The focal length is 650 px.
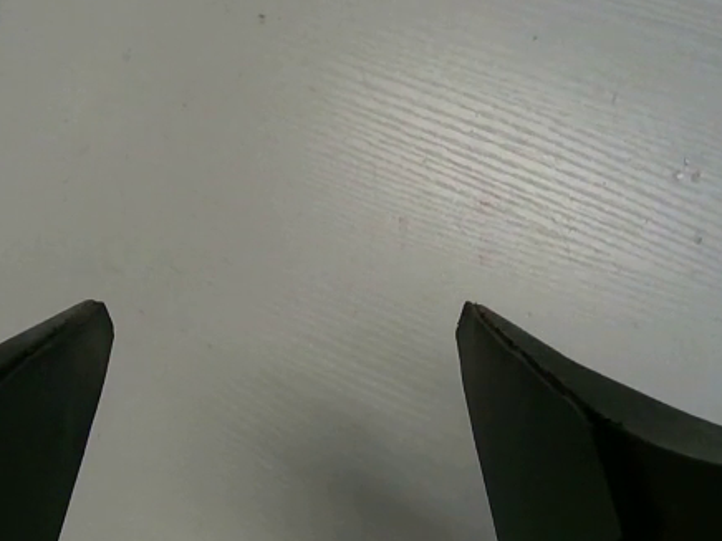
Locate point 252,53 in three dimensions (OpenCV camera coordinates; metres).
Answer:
(-0.048, -0.097, 0.283)

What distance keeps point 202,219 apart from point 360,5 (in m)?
0.115

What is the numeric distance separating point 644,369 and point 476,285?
0.067m

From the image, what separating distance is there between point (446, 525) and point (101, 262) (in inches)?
7.48

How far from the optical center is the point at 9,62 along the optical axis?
0.313m

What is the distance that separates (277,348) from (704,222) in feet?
0.558

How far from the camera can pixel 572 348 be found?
0.818 feet

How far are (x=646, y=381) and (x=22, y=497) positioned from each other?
0.695ft

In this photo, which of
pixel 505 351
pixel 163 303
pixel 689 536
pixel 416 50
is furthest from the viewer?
pixel 163 303

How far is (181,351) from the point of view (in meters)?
0.286

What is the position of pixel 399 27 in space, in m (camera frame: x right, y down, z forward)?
(0.016, -0.101, 0.268)

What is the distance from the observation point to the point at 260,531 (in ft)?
0.903

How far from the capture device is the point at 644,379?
0.799 feet

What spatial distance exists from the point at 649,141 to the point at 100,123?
0.239 m

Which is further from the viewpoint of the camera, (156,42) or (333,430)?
(156,42)

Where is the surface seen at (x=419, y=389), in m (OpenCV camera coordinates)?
(0.023, 0.047, 0.262)

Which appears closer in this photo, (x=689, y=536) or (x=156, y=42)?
(x=689, y=536)

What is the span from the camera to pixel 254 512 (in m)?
0.276

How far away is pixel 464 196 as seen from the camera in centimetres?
26.0

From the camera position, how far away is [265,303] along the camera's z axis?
27.8 cm

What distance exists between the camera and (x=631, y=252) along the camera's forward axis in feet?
0.806

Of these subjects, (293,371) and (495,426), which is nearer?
(495,426)

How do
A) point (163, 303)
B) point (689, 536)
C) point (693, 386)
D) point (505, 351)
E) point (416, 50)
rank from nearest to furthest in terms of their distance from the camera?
point (689, 536), point (505, 351), point (693, 386), point (416, 50), point (163, 303)
